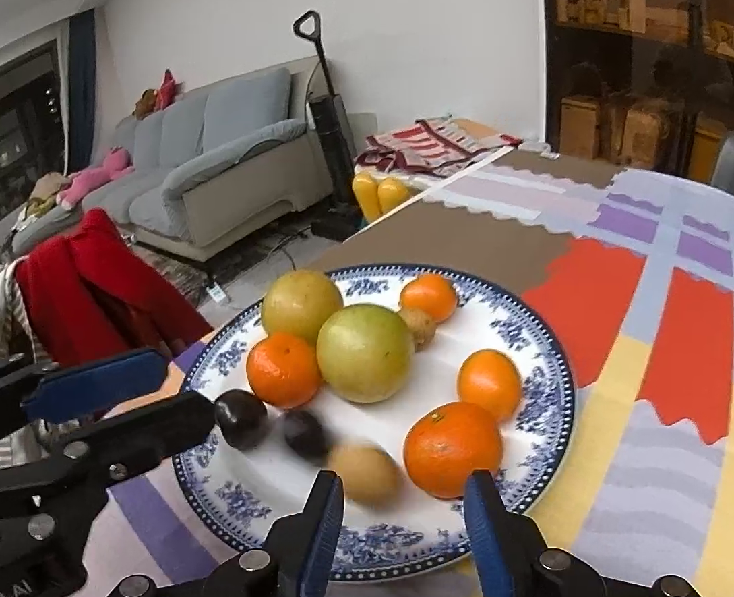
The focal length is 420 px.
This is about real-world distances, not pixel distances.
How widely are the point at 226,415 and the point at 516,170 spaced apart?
457 mm

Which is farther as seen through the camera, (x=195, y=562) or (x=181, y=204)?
(x=181, y=204)

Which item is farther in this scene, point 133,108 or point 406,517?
point 133,108

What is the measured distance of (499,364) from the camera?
184mm

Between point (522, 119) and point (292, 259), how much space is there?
117.6 centimetres

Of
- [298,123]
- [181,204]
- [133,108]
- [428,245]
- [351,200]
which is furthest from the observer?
[133,108]

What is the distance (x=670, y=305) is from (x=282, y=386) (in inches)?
10.60

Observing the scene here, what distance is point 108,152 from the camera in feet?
10.45

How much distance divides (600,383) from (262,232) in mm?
2178

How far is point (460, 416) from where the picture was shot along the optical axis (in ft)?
0.51

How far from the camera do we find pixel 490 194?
43.2 centimetres

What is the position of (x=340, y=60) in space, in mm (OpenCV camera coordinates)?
(-148, -1162, 1780)

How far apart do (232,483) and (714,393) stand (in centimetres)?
27.0

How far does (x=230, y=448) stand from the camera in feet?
0.64

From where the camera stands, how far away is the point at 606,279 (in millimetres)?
280

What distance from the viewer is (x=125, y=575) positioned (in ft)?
0.48

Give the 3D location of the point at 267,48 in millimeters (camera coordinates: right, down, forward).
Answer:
(-578, -1434, 2012)

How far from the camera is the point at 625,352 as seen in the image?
0.22m

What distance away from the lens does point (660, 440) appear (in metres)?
0.16

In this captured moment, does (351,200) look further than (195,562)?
Yes

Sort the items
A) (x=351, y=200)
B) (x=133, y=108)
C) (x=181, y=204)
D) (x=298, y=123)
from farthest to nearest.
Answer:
(x=133, y=108), (x=351, y=200), (x=298, y=123), (x=181, y=204)

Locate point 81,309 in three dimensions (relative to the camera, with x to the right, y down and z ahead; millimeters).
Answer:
(-316, -3, 384)

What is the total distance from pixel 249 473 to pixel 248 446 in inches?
0.62
